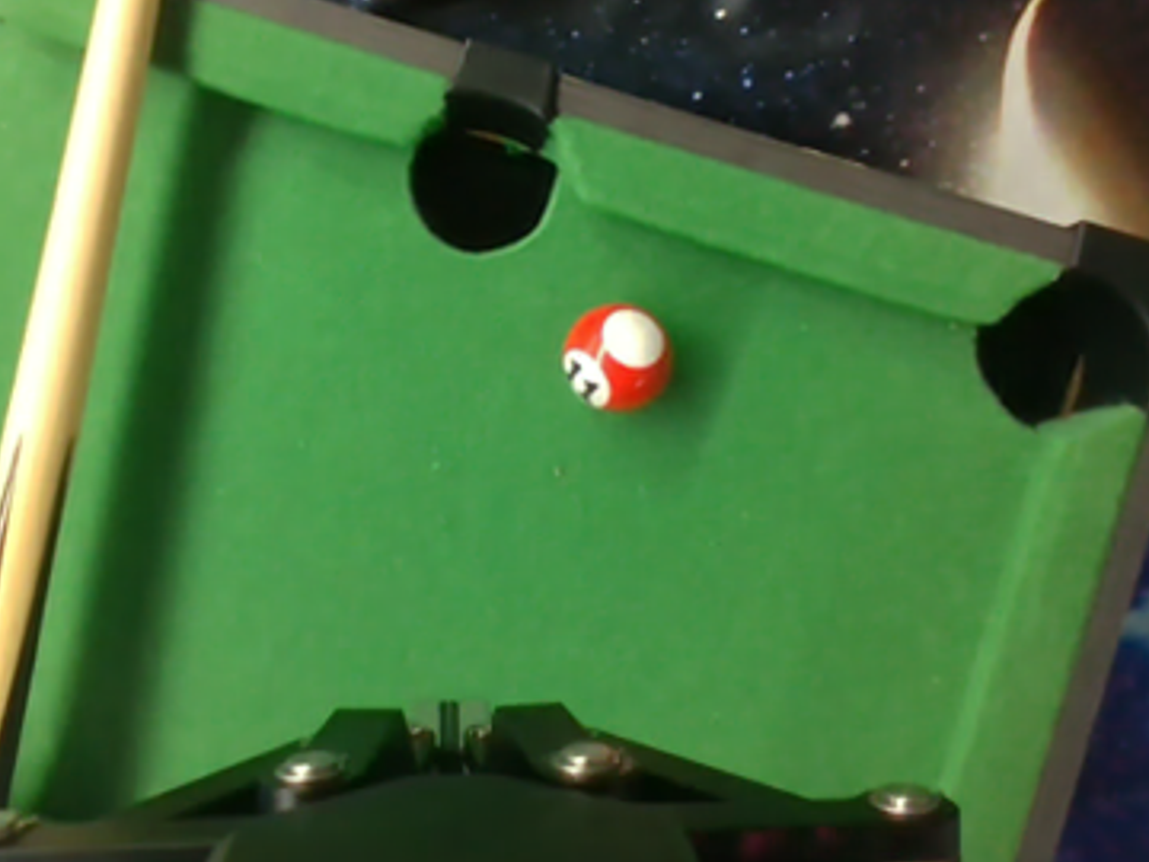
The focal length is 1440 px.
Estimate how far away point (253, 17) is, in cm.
33.0
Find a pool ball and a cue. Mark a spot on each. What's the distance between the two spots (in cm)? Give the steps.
Pool ball: pixel (617, 346), depth ≈ 32.2 cm
Cue: pixel (52, 384), depth ≈ 31.4 cm
Gap in the image plane ≈ 12.4 cm
Depth gap = 32.2 − 31.4 = 0.8 cm
Total distance = √(gap in the image plane² + depth gap²) = √(12.4² + 0.8²) = 12.4 cm
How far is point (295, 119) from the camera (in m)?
0.346
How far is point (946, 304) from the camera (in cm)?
33.3
